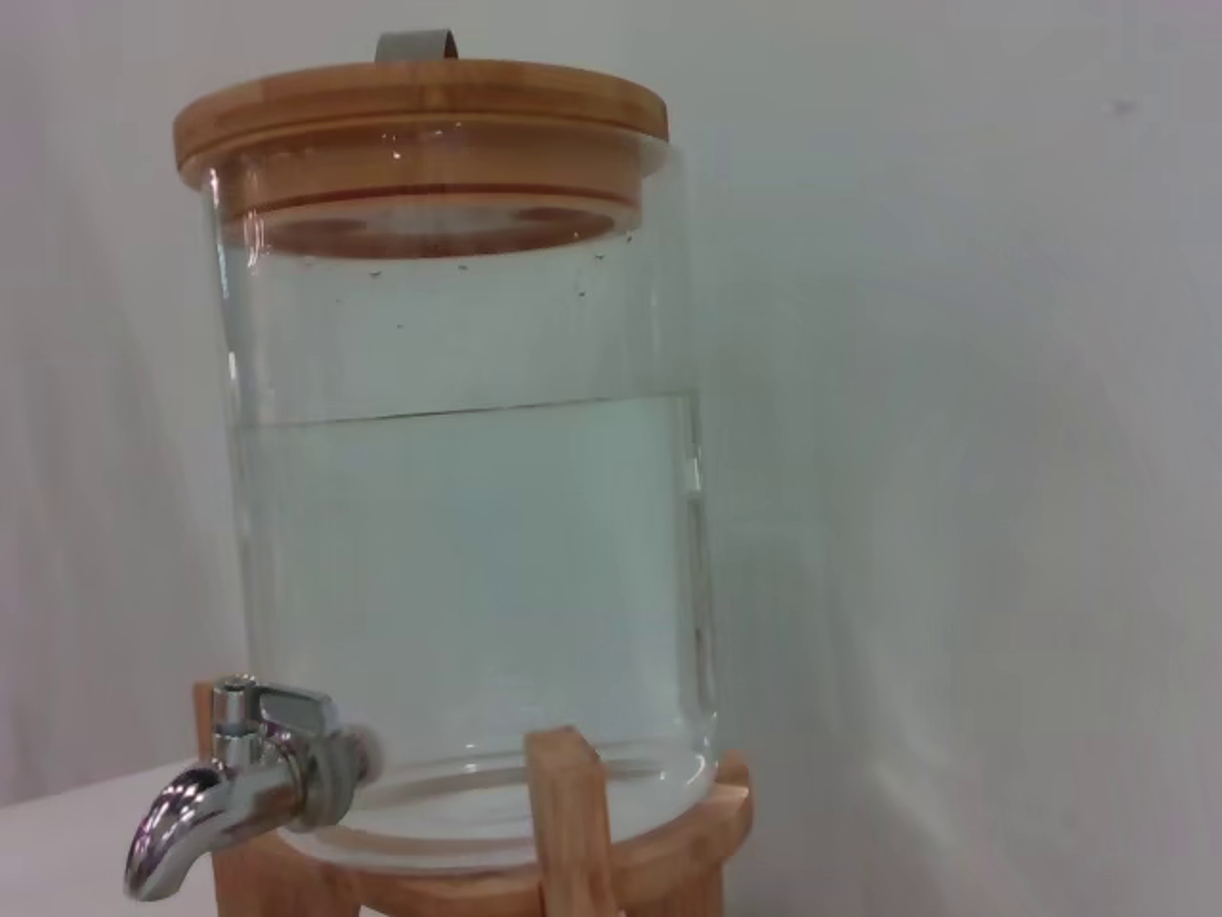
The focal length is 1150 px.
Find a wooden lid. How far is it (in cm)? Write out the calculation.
Pixel: (281, 106)
Edges: (174, 135), (643, 87)
Span in pixels = √((643 − 174)² + (135 − 87)²) = 471 px
True span ≈ 13.3 cm
Depth = focal length × true span ÷ span in pixels = 1150 × 13.3 ÷ 471 = 32.5 cm
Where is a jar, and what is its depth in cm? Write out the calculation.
Pixel: (451, 266)
Edges: (414, 64), (530, 858)
Span in pixels = √((530 − 414)² + (858 − 64)²) = 802 px
True span ≈ 21.5 cm
Depth = focal length × true span ÷ span in pixels = 1150 × 21.5 ÷ 802 = 30.8 cm
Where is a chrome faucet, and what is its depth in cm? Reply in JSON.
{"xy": [287, 765], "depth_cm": 32.3}
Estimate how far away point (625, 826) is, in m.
0.336
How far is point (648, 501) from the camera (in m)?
0.339
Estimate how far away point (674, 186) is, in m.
0.488
